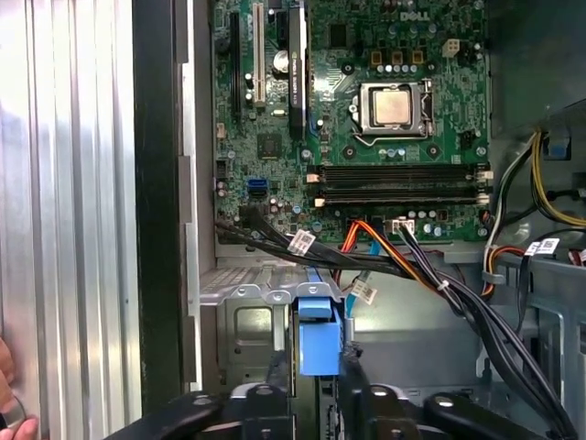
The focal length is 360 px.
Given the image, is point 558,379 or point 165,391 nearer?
point 165,391

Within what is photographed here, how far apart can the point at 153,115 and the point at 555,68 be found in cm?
26.9

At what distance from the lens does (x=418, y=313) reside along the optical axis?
34.1cm

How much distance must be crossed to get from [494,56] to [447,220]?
15.6 cm

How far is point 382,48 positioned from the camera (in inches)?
12.65

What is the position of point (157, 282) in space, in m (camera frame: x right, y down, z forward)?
(-0.062, 0.027, 0.165)

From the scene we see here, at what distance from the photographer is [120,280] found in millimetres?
340

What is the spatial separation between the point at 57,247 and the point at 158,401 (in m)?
0.243

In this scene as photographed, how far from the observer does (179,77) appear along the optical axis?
16.8 cm

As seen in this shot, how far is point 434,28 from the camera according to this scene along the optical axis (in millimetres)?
317

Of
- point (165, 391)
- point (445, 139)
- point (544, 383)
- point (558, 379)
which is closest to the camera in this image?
point (165, 391)

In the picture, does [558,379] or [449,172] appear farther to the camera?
[449,172]

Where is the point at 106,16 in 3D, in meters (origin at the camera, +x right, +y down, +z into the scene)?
(-0.175, -0.194, 0.336)

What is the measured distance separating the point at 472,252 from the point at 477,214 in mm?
36

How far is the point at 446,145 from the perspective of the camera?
32.3 cm

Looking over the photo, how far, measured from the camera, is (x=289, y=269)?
269 millimetres

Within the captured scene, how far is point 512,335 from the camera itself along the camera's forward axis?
0.802 feet

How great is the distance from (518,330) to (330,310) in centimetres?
16.3

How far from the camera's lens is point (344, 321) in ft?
0.632

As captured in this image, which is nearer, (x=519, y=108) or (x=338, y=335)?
(x=338, y=335)

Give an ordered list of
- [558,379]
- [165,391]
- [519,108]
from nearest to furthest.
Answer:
[165,391]
[558,379]
[519,108]

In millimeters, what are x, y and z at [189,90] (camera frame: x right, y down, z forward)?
(-49, -64, 171)

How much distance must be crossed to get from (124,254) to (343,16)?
0.970ft
